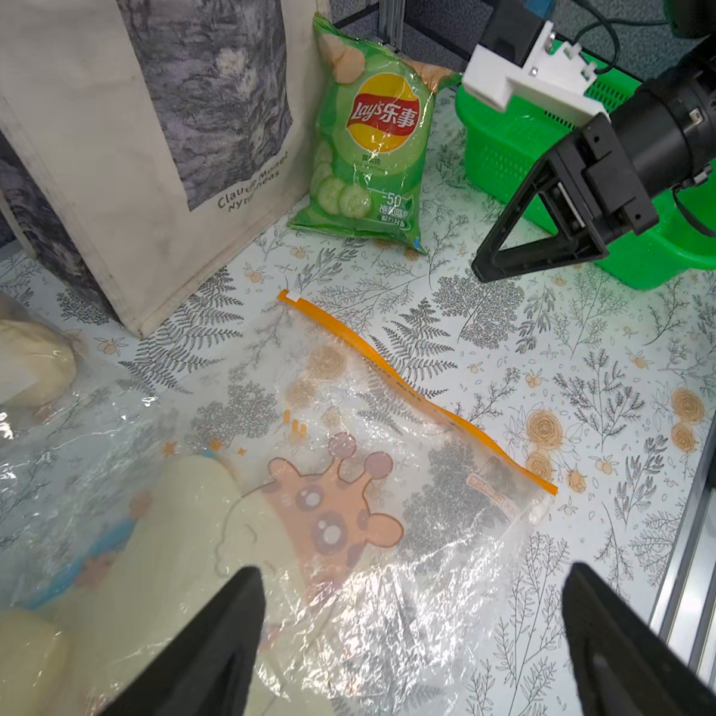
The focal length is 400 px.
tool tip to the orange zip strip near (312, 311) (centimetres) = 37.8
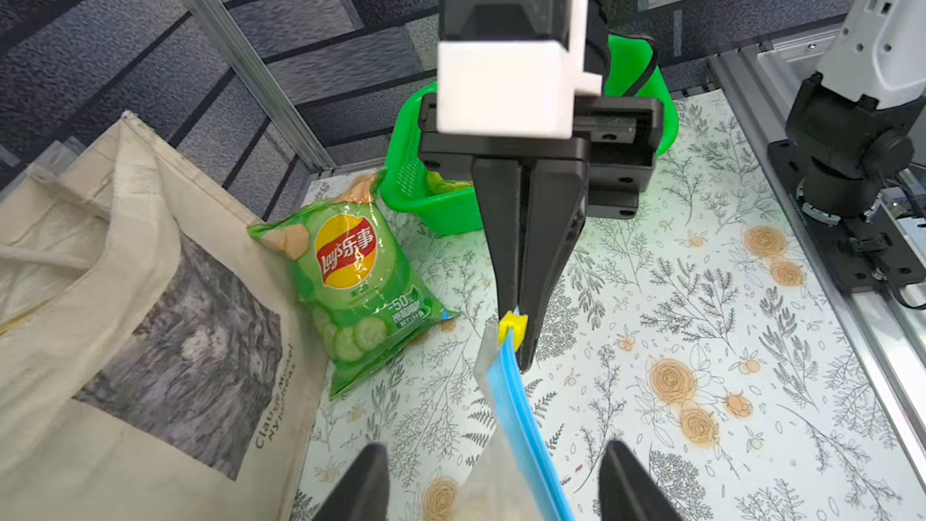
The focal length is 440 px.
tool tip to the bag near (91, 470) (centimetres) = 35.5
